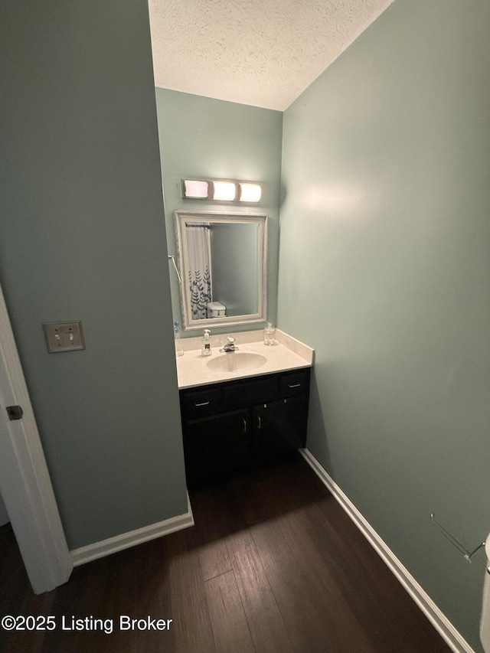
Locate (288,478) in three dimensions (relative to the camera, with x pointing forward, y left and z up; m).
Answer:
(1.77, -0.31, -1.08)

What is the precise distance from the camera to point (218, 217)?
1820 millimetres

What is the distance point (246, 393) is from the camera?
1.60 m

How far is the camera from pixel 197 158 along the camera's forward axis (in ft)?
5.54

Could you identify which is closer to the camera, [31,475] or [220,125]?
[31,475]

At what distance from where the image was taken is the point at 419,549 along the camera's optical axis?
3.65ft

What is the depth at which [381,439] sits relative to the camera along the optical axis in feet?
4.09

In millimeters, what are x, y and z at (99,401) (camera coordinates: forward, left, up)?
(1114, 653, -338)

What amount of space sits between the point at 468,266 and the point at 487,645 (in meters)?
1.14

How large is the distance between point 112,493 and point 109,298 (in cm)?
99

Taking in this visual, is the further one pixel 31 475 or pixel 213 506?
pixel 213 506

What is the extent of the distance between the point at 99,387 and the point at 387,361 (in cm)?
133

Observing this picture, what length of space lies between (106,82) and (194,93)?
99 centimetres

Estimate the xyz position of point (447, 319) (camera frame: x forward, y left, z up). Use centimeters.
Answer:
(91, -75, 3)

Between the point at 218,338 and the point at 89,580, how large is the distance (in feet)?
4.93

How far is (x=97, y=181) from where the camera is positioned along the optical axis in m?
0.92

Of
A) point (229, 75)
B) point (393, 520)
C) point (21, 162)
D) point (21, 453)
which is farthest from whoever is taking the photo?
point (229, 75)

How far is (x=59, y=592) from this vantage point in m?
1.16

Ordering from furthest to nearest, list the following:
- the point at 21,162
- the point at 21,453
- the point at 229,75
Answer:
1. the point at 229,75
2. the point at 21,453
3. the point at 21,162

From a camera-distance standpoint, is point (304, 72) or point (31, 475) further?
point (304, 72)

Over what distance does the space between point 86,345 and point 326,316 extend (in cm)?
130

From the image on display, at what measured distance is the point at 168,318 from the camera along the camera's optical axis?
3.71ft

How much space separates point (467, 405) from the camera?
2.90 ft
